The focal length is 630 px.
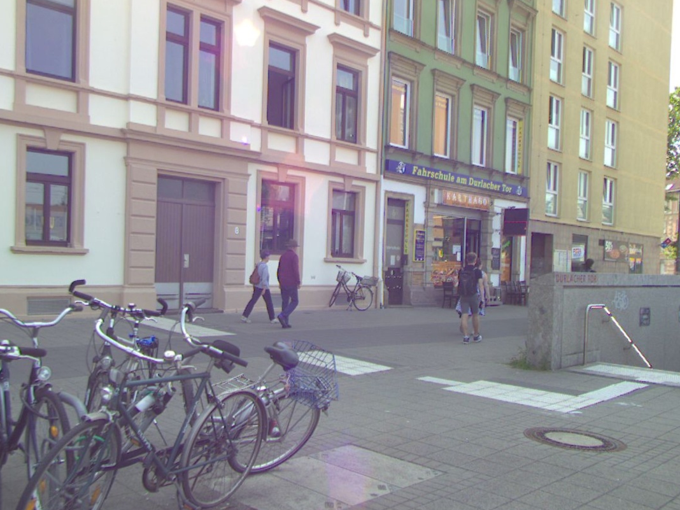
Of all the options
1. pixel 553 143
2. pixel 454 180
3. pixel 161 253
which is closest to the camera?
pixel 161 253

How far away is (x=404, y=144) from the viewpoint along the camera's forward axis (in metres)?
20.6

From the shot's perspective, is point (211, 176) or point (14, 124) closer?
point (14, 124)

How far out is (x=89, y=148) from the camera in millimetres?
12778

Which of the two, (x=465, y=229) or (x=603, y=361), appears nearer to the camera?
(x=603, y=361)

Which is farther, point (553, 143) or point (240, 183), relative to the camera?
point (553, 143)

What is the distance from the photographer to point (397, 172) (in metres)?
20.0

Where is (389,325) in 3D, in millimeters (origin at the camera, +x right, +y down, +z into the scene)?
(1081, 1526, 14414)

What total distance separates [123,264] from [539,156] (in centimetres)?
1872

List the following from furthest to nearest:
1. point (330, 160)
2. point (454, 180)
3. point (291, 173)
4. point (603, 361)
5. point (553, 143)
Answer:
point (553, 143) > point (454, 180) > point (330, 160) > point (291, 173) > point (603, 361)

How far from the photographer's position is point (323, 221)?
17.8 m

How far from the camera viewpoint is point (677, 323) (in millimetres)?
12540

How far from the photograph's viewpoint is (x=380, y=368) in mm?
8707

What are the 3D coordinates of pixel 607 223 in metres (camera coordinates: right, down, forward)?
(12.48, -1.43, 31.49)

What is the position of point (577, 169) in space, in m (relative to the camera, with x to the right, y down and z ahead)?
(10.27, -3.57, 29.08)

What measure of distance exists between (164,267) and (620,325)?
30.6 ft

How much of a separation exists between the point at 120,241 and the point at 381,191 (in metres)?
8.81

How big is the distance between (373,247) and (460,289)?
6994 mm

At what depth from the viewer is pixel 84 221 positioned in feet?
41.7

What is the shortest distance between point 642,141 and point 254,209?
25.8 m

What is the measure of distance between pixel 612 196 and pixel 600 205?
191 cm

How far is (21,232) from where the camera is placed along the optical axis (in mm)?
11763

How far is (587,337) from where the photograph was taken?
31.9 ft
